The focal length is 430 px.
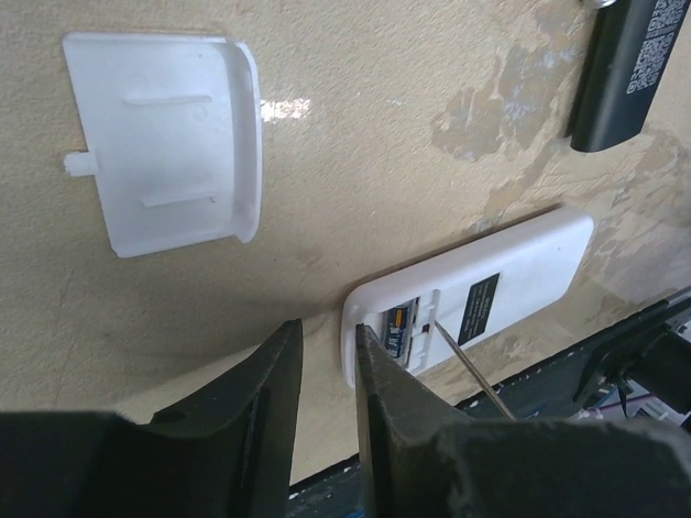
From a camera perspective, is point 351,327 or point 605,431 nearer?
point 605,431

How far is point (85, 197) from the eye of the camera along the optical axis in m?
0.094

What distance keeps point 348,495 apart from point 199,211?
21.5 cm

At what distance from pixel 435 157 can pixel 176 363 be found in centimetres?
10.7

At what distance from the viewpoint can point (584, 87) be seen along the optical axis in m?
0.168

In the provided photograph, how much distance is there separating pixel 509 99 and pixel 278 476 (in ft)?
0.458

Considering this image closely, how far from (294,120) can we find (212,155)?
2.3cm

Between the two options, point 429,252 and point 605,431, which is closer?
point 605,431

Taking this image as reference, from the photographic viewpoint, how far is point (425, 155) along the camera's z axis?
142 millimetres

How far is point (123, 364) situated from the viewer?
0.404ft

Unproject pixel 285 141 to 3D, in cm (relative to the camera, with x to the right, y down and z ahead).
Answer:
(-1.6, -3.1, 11.3)

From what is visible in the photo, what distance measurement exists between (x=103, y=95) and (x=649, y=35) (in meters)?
0.171

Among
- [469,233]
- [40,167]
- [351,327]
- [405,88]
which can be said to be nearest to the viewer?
[40,167]

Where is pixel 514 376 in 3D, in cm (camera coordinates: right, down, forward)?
(12.3, 8.6, 30.9)

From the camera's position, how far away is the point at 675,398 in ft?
1.278

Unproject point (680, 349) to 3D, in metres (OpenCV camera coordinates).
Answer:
(0.317, 0.085, 0.397)

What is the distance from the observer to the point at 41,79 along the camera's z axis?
0.261ft

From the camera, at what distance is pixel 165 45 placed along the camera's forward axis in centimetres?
8.5

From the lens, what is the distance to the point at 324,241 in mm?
139

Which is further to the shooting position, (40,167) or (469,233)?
(469,233)

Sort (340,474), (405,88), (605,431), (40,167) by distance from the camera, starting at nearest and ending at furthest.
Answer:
(605,431)
(40,167)
(405,88)
(340,474)

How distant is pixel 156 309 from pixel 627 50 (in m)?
0.176

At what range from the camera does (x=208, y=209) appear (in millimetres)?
109
